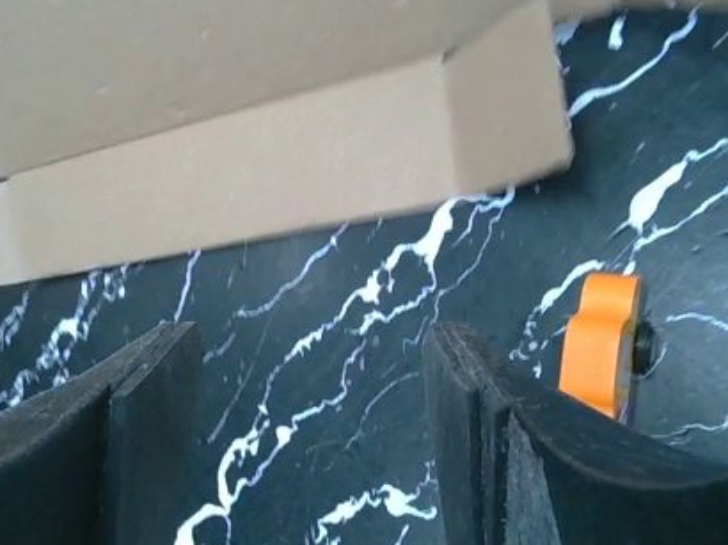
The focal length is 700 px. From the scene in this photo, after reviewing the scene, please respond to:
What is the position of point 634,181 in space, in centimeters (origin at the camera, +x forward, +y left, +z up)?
(24.0, -9.2, 3.1)

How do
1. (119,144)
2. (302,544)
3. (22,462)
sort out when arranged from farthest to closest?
(119,144)
(302,544)
(22,462)

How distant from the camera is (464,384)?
0.110 m

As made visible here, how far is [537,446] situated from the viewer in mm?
78

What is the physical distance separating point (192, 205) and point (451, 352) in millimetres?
228

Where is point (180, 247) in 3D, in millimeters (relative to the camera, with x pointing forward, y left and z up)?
(334, 88, 12)

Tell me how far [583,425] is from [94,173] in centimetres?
31.5

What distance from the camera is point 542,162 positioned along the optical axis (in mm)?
237

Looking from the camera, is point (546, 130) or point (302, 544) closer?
point (546, 130)

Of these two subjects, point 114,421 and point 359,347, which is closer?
point 114,421

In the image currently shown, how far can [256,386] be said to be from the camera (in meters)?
0.298

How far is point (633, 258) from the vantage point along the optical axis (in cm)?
23.5

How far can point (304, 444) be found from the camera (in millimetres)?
280

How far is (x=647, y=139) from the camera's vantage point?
241 mm

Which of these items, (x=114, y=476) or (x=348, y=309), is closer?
(x=114, y=476)

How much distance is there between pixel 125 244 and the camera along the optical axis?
34.8 cm

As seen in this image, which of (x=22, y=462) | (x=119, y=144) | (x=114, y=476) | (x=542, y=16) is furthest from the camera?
(x=119, y=144)

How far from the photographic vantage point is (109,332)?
1.140 feet

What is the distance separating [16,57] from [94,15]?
0.160ft

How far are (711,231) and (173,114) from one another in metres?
0.230

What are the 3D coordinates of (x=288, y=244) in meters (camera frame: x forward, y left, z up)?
(0.305, 0.033, 0.012)

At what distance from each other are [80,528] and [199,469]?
0.223 metres

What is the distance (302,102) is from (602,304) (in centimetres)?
15.8
